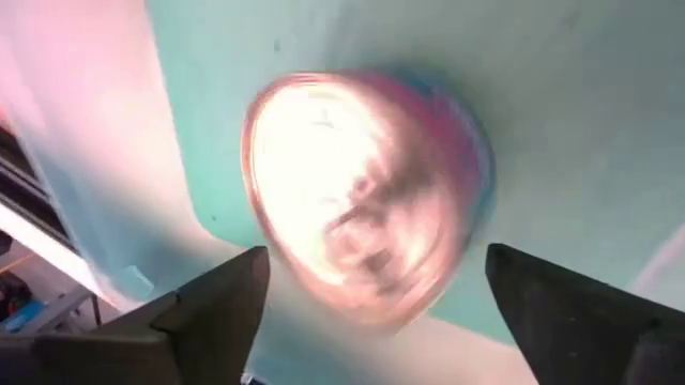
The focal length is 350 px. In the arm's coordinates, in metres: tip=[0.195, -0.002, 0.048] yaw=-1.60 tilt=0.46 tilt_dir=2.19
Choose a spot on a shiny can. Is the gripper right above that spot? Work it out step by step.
Shiny can: pixel (369, 193)
Spot straight below the gripper: (393, 219)
Gap right in the image ≈ -0.010 m
Gap up in the image ≈ 0.009 m
Image right, in the arm's axes = (cos(yaw), sin(yaw)) = (cos(-1.60), sin(-1.60)) = (-0.029, -1.000)
Image up, in the arm's axes = (-sin(yaw), cos(yaw)) = (1.000, -0.029)
Move = gap right × image right + gap up × image up = -0.010 × (-0.029, -1.000) + 0.009 × (1.000, -0.029) = (0.009, 0.010) m
Goal = tip + move = (0.195, -0.002) + (0.009, 0.010) = (0.204, 0.008) m
Length of the move = √(0.009² + 0.010²) = 0.013 m
Lined up (within 0.02 m)? 0.013 < 0.02, so yes
